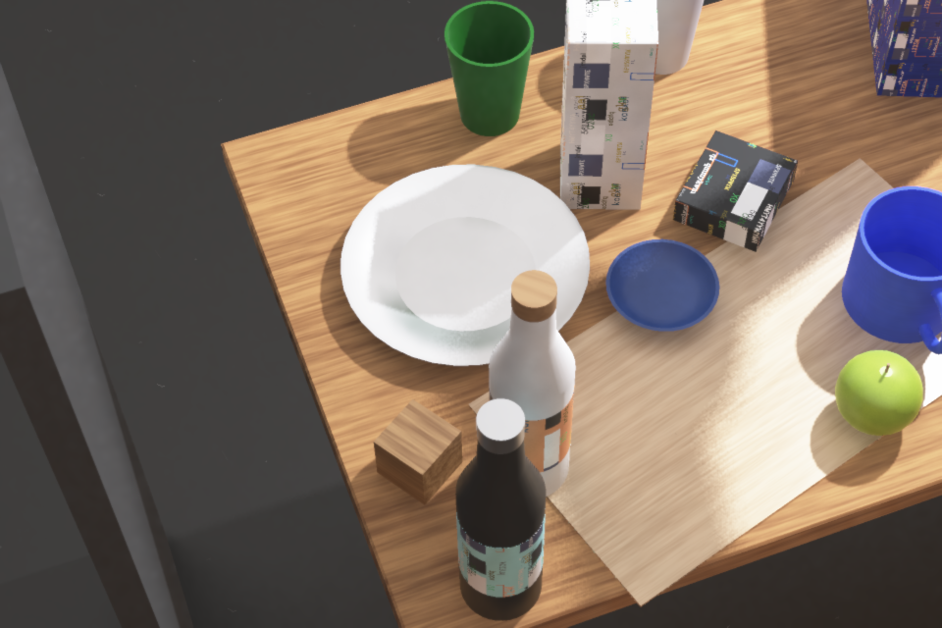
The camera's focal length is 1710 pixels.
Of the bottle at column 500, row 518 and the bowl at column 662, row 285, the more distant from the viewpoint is the bowl.
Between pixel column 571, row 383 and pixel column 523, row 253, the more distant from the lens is pixel column 523, row 253.
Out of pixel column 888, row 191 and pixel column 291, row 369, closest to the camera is pixel column 888, row 191.
